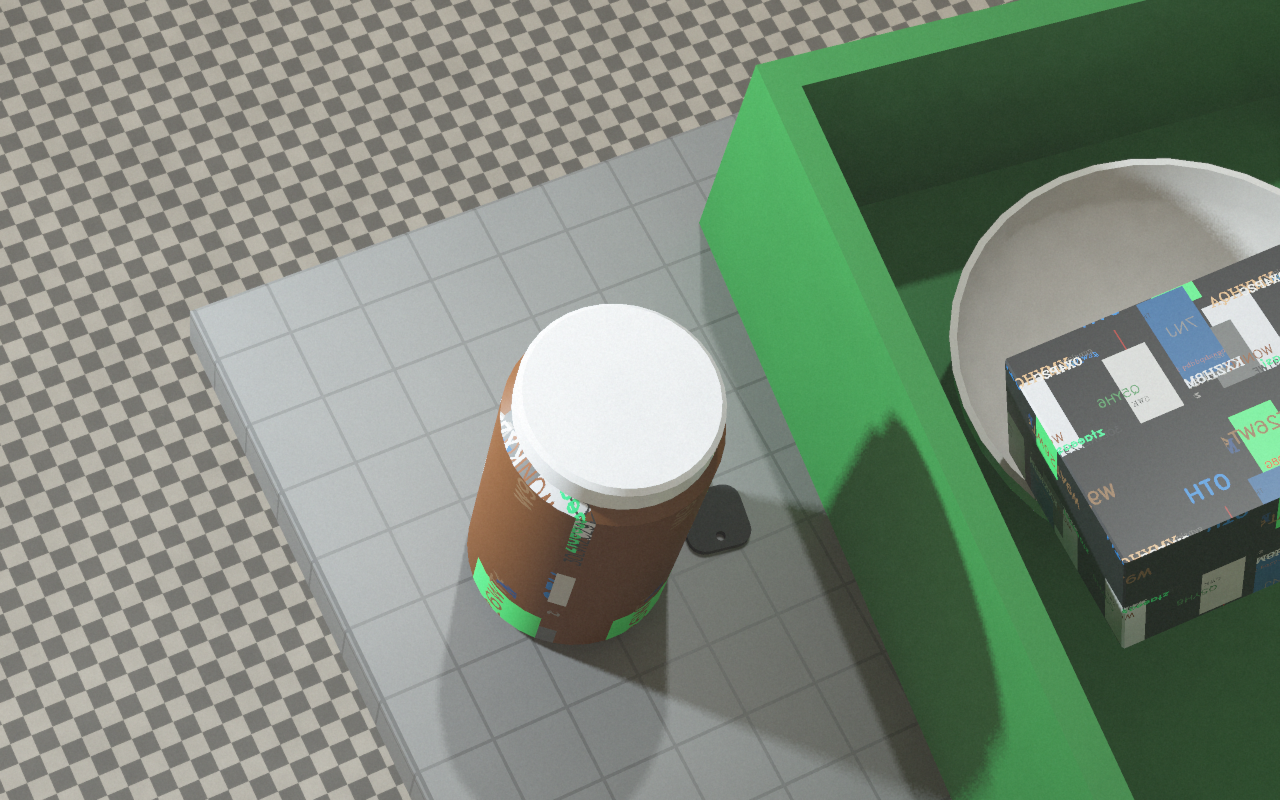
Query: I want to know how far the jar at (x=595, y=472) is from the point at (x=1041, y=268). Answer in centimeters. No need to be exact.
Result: Around 28 cm.
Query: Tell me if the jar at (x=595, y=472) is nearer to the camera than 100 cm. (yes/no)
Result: Yes.
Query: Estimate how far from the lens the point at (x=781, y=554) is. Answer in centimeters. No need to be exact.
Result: Around 101 cm.
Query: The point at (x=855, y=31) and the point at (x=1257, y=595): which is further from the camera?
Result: The point at (x=855, y=31).
